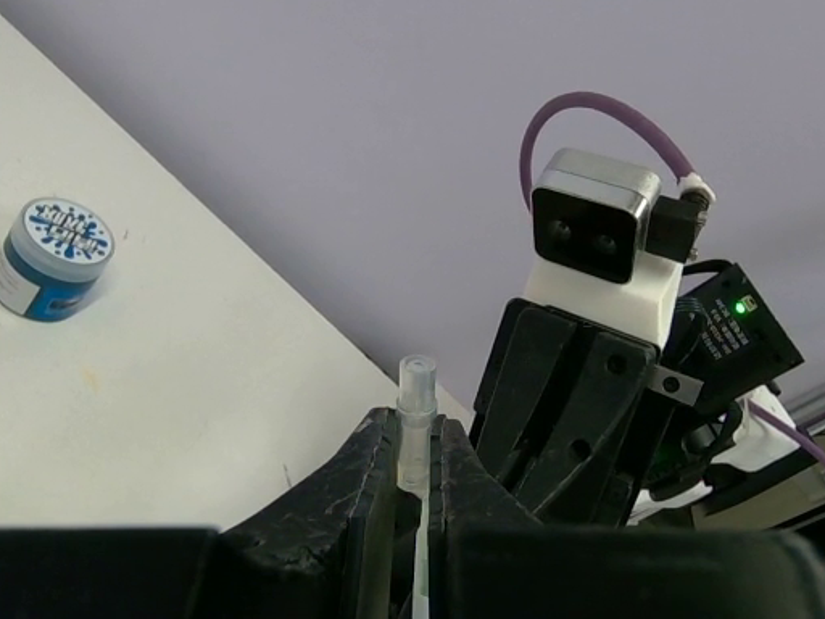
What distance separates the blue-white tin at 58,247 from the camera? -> About 44 centimeters.
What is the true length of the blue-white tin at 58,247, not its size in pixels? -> About 9 centimeters.
